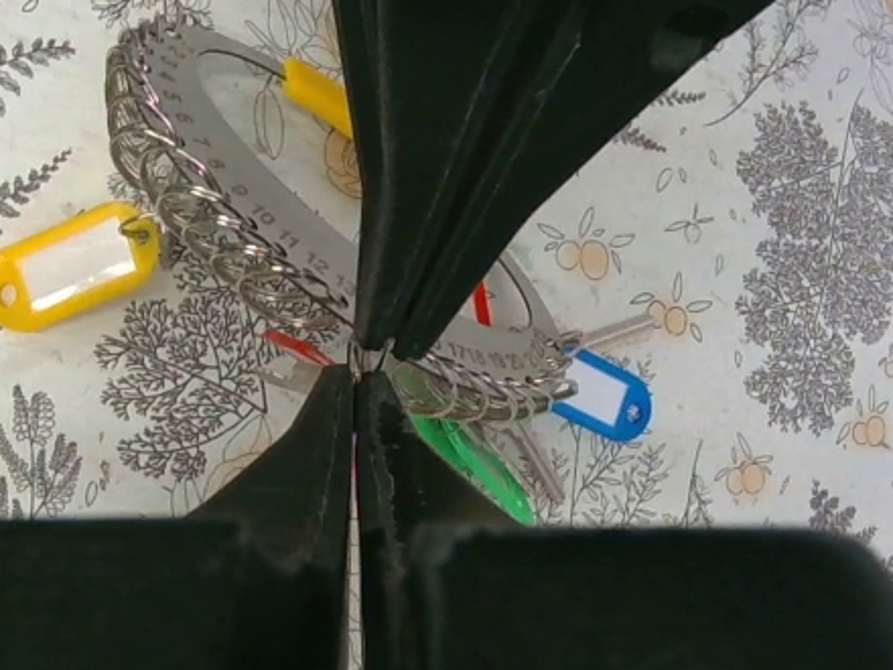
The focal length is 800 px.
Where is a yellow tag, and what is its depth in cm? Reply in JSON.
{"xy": [94, 256], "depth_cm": 19.2}
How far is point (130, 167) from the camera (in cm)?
15.9
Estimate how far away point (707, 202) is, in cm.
27.3
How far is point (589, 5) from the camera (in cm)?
8.8
